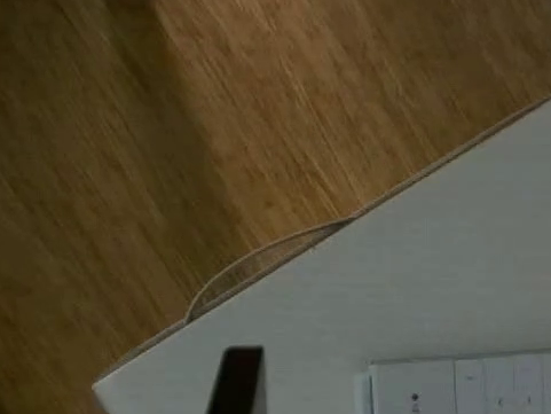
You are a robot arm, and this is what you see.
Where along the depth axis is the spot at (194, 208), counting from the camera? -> 100.8 cm
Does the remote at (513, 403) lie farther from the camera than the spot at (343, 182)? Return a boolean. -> false
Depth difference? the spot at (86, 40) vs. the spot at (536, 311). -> 60.5 cm
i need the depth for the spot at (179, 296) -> 100.3 cm
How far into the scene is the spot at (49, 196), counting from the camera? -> 98.5 cm
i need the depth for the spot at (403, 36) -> 104.7 cm
